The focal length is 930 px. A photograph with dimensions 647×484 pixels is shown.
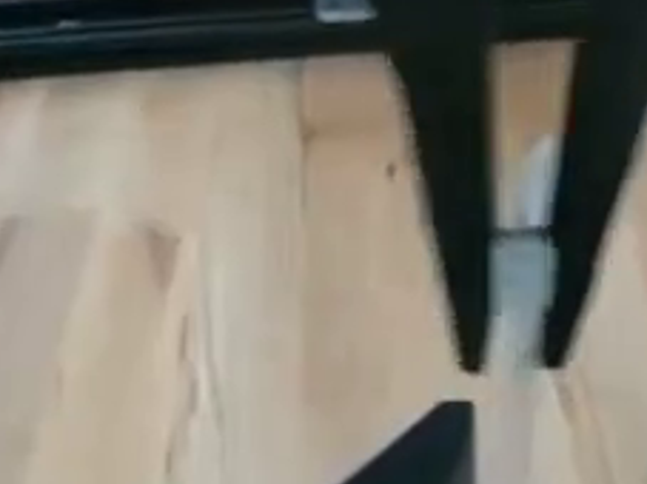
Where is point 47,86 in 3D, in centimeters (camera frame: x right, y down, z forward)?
(-13.9, -8.0, 52.3)

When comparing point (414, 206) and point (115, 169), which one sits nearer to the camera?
point (414, 206)

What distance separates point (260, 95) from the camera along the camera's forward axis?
49.4cm

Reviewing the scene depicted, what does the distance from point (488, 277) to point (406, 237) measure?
10.32 inches

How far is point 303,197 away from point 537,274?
296 mm

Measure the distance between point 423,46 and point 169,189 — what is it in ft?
1.065

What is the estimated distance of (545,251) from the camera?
12.6 centimetres

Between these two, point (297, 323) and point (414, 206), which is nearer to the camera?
point (297, 323)

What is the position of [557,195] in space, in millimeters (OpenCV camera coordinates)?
(32, -6, 123)

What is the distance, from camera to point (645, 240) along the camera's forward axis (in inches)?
14.53

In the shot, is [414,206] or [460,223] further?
[414,206]

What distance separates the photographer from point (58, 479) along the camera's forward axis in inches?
12.41

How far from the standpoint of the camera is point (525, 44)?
0.504 m

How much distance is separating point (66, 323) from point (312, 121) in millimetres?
159

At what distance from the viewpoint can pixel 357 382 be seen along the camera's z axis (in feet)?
1.082

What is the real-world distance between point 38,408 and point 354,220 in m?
0.143

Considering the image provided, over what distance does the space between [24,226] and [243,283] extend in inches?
4.24

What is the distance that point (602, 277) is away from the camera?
355 mm

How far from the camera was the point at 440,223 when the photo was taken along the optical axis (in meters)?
0.127

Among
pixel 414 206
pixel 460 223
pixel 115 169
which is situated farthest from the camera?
pixel 115 169

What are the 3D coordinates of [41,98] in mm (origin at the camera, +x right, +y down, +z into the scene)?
(-139, -72, 512)

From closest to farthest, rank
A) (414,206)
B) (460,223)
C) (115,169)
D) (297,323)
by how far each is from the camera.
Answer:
(460,223) → (297,323) → (414,206) → (115,169)

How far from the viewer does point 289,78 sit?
504 millimetres
